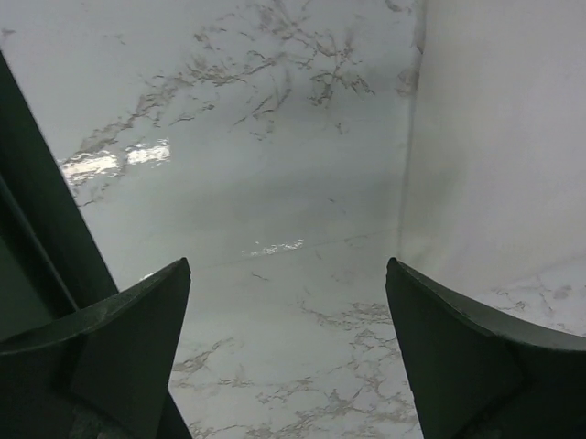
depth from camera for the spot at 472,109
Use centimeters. Roughly 17.2 cm.
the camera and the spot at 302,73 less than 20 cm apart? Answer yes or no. yes
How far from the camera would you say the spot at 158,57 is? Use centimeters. The spot at 158,57 sits about 15.0 cm away.
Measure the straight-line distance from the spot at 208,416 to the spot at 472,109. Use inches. It comes to 10.4 in.
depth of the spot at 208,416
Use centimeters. Roughly 26.1 cm from the viewpoint.
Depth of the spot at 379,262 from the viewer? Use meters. The spot at 379,262 sits about 0.214 m away.
